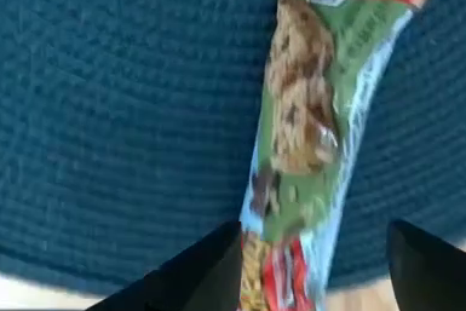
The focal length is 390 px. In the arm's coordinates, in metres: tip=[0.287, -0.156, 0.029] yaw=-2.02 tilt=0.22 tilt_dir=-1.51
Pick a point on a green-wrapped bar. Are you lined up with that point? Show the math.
Green-wrapped bar: pixel (304, 132)
Going straight down, the gripper lands at: (309, 226)
Error right in the picture ≈ -0.001 m
Error up in the picture ≈ 0.028 m
Picture right, in the arm's axes = (cos(yaw), sin(yaw)) = (cos(-2.02), sin(-2.02)) = (-0.434, -0.901)
Picture up, in the arm's axes = (-sin(yaw), cos(yaw)) = (0.901, -0.434)
Move = error right · picture right + error up · picture up = -0.001 · (-0.434, -0.901) + 0.028 · (0.901, -0.434) = (0.026, -0.011) m
Goal = tip + move = (0.287, -0.156) + (0.026, -0.011) = (0.313, -0.167) m
Distance to move = √(0.026² + (-0.011)²) = 0.028 m
Lined up (within 0.02 m)? 0.028 ≥ 0.02, so no
